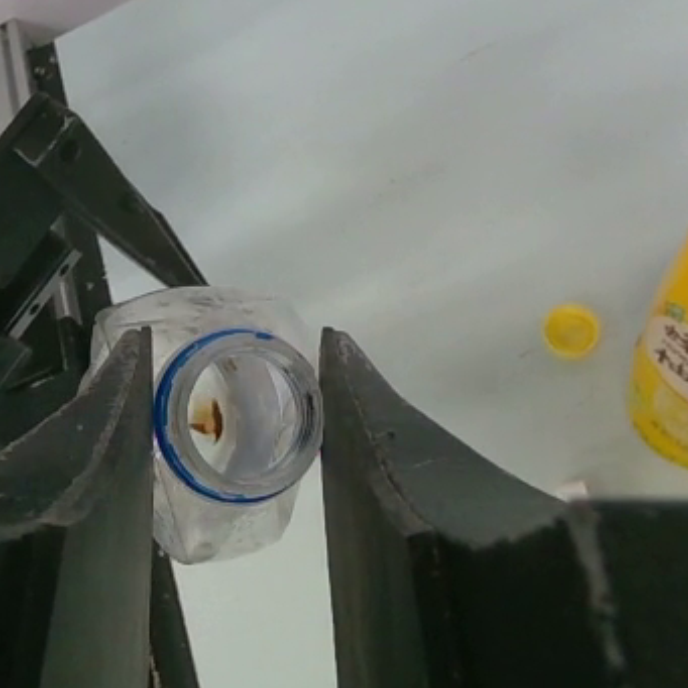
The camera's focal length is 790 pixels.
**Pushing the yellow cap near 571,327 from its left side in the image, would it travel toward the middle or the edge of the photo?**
the edge

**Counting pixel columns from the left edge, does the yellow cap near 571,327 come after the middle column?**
yes

